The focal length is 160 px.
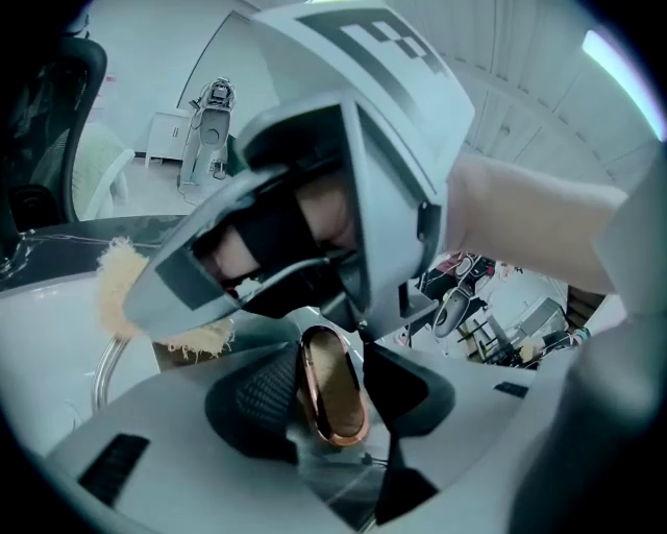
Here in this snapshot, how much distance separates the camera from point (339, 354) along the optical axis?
0.077 metres

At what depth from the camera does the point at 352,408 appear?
0.183ft

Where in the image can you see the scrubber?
(121,292)

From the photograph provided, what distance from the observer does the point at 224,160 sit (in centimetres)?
206.7

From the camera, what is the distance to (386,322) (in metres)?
0.102

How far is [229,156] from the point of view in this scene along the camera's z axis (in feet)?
6.930

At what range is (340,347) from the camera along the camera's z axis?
80mm

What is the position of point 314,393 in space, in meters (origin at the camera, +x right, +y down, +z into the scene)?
(-0.008, 0.057, 0.059)

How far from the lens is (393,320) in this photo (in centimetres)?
10.3

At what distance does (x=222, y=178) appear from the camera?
2.076m
